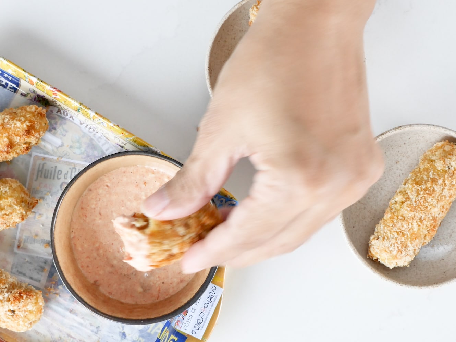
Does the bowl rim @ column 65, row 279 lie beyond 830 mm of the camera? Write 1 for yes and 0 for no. 0
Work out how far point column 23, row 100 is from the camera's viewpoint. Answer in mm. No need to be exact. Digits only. 390
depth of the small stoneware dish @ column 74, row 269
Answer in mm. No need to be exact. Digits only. 371
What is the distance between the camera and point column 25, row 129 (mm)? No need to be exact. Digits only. 369
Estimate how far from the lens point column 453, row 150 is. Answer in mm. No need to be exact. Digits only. 371
